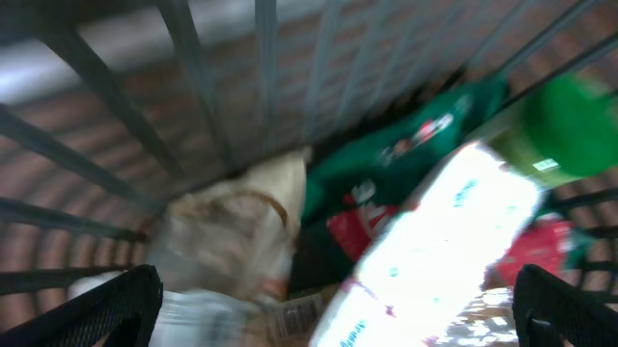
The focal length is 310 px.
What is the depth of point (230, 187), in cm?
27.9
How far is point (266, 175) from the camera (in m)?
0.283
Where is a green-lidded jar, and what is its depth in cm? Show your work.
Position in the image: (556, 144)
Edges: (532, 92), (583, 177)
Apparent span = sqrt((583 - 532)**2 + (177 - 92)**2) = 99 px
Physical span ~ 6.4 cm
Distance = focal length * physical span / apparent span = 310 * 6.4 / 99 = 20.0 cm
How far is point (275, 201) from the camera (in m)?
0.272
